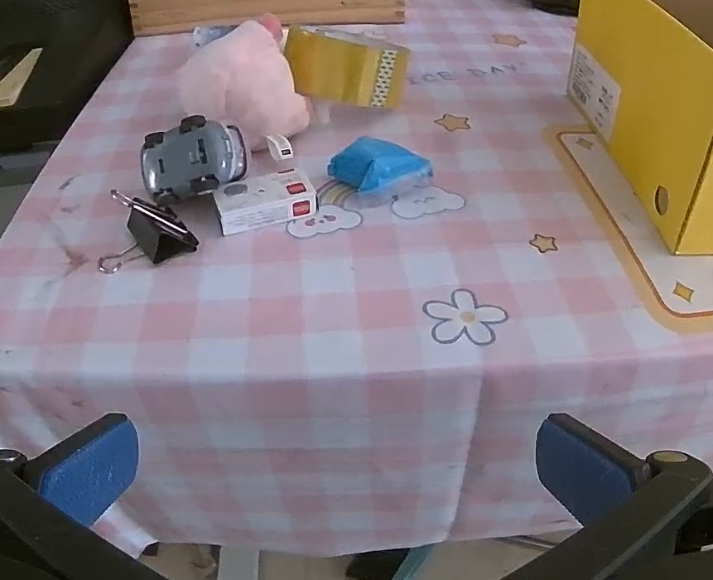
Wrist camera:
Which has the larger depth value, the spot at (496, 418) or the spot at (49, 476)?
=> spot at (496, 418)
Which has the larger depth value, the spot at (5, 141) or the spot at (552, 244)?
=> spot at (5, 141)
Which has the larger depth value, the spot at (316, 297) or the spot at (347, 11)?
=> spot at (347, 11)
Is the spot at (467, 45) less than 940 mm from the camera?
=> Yes.
Any idea how far the spot at (467, 45) is from the spot at (552, 244)? Report lengths in mm. Number only.
=> 298
